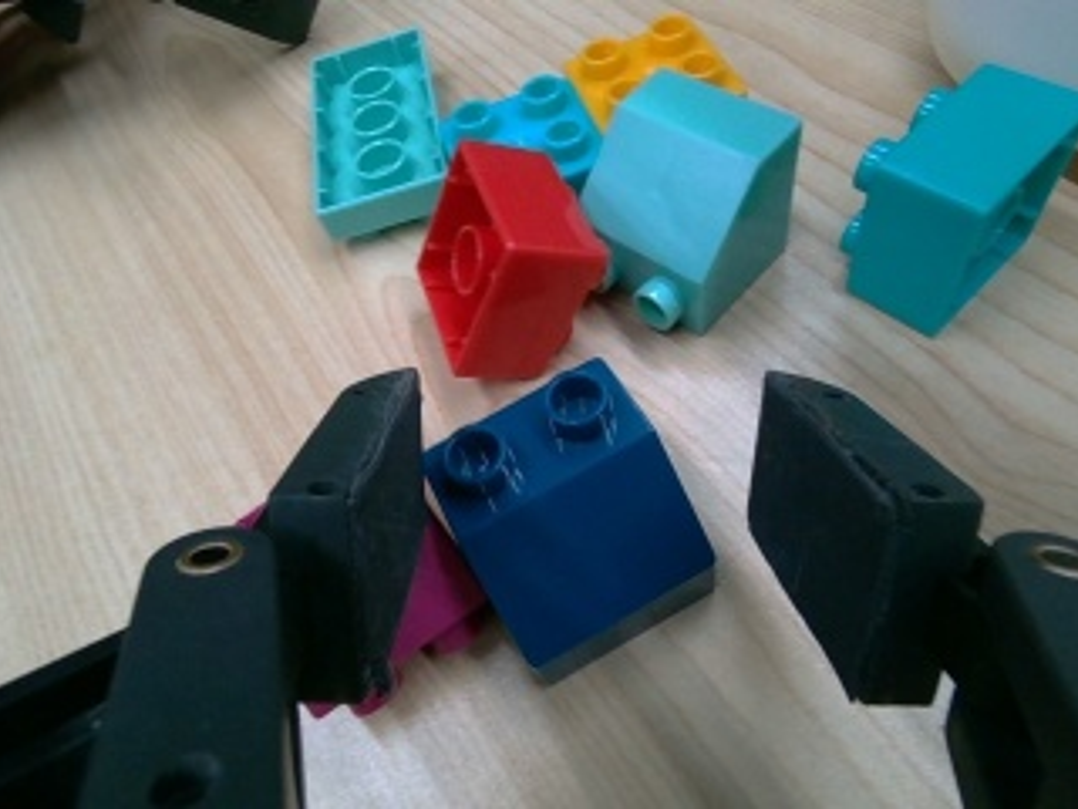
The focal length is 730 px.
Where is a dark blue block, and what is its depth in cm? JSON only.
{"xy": [574, 527], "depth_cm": 10.4}
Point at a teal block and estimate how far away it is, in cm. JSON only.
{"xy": [692, 176], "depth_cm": 12.9}
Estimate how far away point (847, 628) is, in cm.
7.6
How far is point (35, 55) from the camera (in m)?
0.269
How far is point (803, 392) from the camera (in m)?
0.091
